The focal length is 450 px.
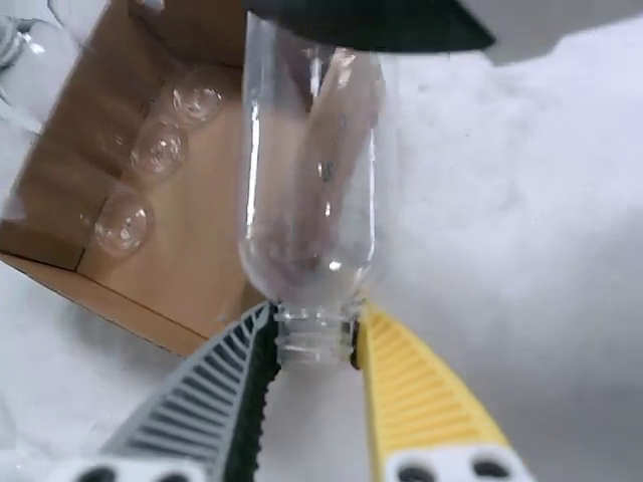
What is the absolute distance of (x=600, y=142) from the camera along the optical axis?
0.210 meters

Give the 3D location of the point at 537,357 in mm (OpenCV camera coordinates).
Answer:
(89, 48, 188)

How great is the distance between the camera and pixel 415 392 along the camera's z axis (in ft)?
0.317

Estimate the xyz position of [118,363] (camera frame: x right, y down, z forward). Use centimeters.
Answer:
(-11.8, 7.1, 26.3)

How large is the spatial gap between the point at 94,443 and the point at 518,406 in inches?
8.58

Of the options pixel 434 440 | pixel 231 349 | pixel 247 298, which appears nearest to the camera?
pixel 434 440

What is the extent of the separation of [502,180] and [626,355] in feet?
0.300

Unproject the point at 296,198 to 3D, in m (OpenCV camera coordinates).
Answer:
(-0.007, -0.012, 0.125)

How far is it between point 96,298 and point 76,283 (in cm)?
2.1

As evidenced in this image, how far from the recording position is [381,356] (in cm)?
10.9

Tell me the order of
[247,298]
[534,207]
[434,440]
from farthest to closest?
[247,298] → [534,207] → [434,440]

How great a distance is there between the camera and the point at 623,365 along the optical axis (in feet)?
0.578

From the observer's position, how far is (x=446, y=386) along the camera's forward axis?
0.097 metres

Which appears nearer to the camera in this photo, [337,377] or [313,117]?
[313,117]

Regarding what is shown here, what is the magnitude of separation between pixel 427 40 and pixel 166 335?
191mm

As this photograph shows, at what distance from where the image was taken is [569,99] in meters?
0.223

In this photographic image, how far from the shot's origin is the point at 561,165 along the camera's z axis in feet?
0.699

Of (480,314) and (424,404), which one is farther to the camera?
(480,314)

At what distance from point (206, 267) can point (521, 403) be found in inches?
6.95

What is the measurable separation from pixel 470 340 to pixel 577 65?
149 millimetres

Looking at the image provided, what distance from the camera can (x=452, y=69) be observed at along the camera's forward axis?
253mm

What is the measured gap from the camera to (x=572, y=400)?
178 mm

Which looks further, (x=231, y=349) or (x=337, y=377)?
(x=337, y=377)
